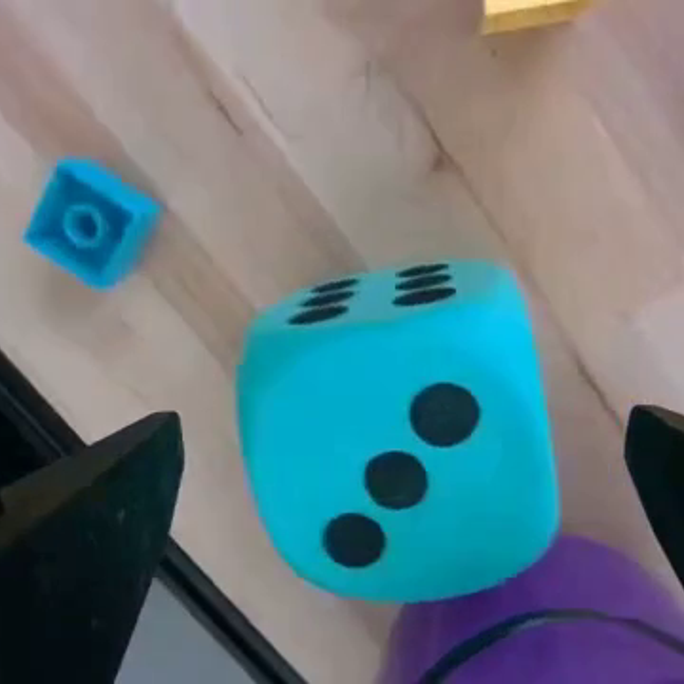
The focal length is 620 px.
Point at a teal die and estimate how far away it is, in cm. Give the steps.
Position in the image: (394, 382)
Edges: (245, 459), (545, 415)
Size in pixels = sqrt((545 - 245)**2 + (459 - 415)**2) = 303 px
Real size ~ 7.6 cm
Depth = focal length * real size / size in pixels = 620 * 7.6 / 303 = 15.6 cm
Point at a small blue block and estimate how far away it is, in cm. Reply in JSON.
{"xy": [88, 219], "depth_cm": 21.0}
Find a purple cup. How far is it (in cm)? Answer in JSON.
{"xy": [517, 618], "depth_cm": 15.8}
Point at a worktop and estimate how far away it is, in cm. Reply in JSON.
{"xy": [669, 247], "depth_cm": 21.0}
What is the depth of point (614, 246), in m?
0.211
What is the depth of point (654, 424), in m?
0.099
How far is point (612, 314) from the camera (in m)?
0.219
